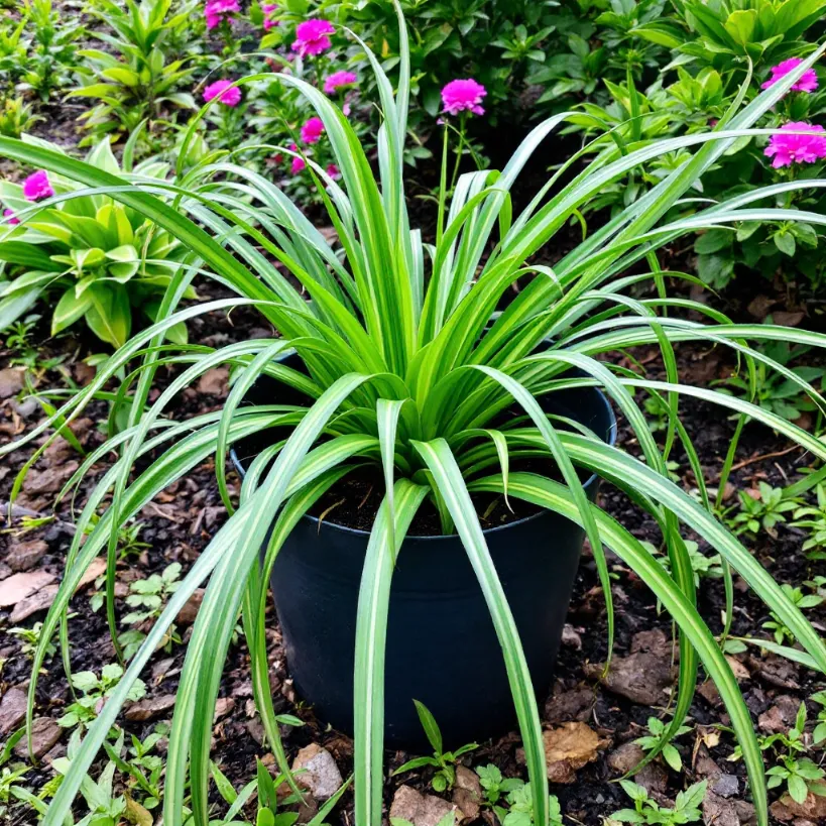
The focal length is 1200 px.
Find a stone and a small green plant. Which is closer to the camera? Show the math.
Stone: pixel (570, 750), depth ≈ 89.4 cm
Small green plant: pixel (149, 607), depth ≈ 102.6 cm
Compare the depths: 89.4 < 102.6
Closer: stone
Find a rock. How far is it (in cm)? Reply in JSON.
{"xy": [637, 677], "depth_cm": 94.5}
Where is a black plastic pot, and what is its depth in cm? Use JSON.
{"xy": [430, 611], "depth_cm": 80.1}
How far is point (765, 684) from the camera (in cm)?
94.7
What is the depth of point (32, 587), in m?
1.06
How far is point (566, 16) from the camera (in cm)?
127.2
